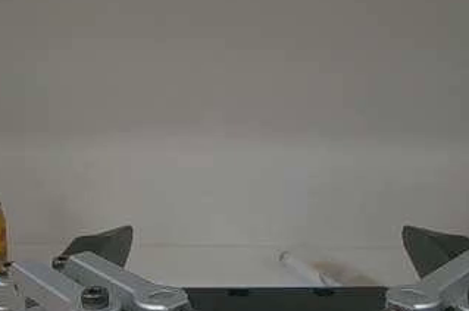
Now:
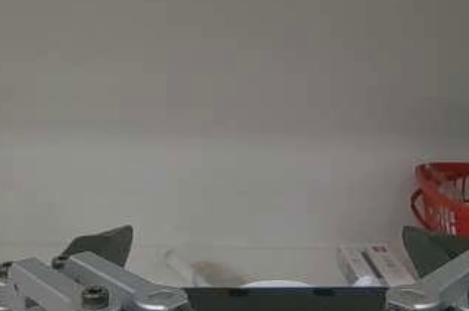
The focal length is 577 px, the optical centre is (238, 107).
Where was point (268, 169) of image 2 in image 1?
[377, 170]
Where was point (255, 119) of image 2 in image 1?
[366, 120]
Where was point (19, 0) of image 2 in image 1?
[135, 2]
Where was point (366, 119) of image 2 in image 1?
out of view
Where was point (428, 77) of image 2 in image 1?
out of view
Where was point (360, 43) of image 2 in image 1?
out of view
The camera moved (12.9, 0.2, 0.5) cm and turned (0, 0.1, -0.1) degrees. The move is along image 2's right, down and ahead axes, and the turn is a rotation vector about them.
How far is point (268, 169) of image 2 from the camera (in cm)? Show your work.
Match in image 1: (377, 170)
Lens distortion: small
Without the rotation = (377, 170) rotated by (0, -0.1, 0.1) degrees = (376, 170)
Parallax in x = 376 - 268 = 108 px
Pixels from centre = 376 - 238 = 138 px
Depth = (focal length * move right - pixels from centre * move ahead) / parallax = (577 * 12.9 - 138 * 0.5) / 108 = (7443.3 - 69) / 108 = 7374.3 / 108 = 68.3 cm
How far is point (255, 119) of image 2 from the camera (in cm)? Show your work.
Match in image 1: (366, 120)
Lens distortion: small
Without the rotation = (366, 120) rotated by (0, -0.1, 0.1) degrees = (365, 120)
Parallax in x = 365 - 255 = 110 px
Pixels from centre = 365 - 238 = 127 px
Depth = (focal length * move right - pixels from centre * move ahead) / parallax = (577 * 12.9 - 127 * 0.5) / 110 = (7443.3 - 63.5) / 110 = 7379.8 / 110 = 67.1 cm
